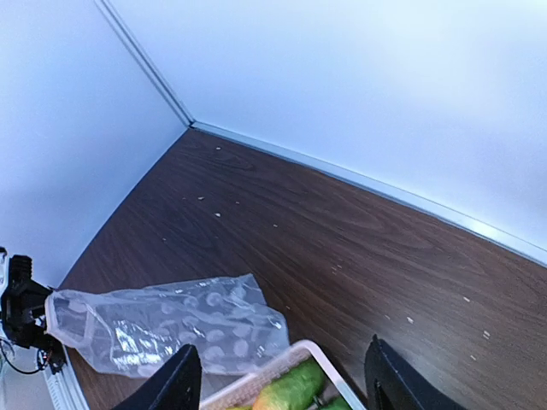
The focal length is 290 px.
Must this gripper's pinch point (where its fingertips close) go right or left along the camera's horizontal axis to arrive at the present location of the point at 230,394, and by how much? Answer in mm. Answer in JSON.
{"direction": "left", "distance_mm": 60}

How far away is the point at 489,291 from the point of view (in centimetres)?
31.4

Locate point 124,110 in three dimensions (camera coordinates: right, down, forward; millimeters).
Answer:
(-444, -268, 731)

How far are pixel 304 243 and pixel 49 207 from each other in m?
0.71

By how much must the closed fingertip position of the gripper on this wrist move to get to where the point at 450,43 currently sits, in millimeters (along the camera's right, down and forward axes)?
(168, -211, 128)

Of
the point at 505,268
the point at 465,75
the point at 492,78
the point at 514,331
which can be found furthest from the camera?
the point at 505,268

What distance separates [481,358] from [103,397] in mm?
664

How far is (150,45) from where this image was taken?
2.089ft

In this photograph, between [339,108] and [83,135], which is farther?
[83,135]

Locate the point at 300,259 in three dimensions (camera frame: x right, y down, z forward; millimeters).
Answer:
(36, 90, 461)

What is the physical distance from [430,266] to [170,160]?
697 millimetres

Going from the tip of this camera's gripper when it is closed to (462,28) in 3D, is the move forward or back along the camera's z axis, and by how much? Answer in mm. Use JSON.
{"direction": "forward", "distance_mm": 107}

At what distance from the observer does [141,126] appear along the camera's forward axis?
0.79 meters

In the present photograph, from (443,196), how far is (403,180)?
7.2 cm

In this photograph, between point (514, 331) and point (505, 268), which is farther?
point (505, 268)

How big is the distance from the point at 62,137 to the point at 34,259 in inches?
14.81

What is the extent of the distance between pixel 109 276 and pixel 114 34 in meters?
0.64

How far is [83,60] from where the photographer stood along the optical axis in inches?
22.96

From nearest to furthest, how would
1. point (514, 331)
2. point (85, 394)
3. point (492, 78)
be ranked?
1. point (492, 78)
2. point (514, 331)
3. point (85, 394)

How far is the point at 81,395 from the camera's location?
440 millimetres

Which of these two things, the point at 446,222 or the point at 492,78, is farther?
the point at 446,222

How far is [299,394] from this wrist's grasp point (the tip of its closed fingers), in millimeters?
263

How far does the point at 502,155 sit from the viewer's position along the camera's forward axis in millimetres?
271

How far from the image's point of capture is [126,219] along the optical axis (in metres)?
0.71

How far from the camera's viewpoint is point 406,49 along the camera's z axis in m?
0.26

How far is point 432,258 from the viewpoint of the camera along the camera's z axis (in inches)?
14.86

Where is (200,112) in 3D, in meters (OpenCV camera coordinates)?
(-0.225, -0.264, 0.796)
